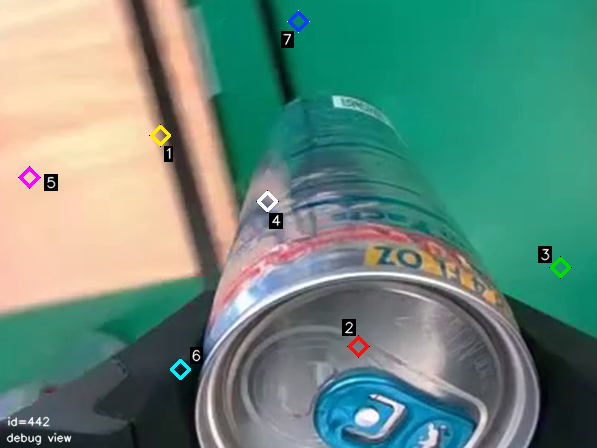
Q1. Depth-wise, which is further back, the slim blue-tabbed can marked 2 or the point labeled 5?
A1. point labeled 5

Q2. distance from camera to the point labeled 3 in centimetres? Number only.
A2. 34.9

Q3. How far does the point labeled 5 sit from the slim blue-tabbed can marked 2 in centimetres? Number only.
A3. 23.1

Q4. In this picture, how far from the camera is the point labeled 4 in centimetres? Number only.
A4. 10.7

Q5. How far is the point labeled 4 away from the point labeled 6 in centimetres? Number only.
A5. 4.4

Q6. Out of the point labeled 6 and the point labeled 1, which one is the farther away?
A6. point labeled 1

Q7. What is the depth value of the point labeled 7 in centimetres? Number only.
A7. 35.7

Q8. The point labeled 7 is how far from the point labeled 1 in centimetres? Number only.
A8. 16.6

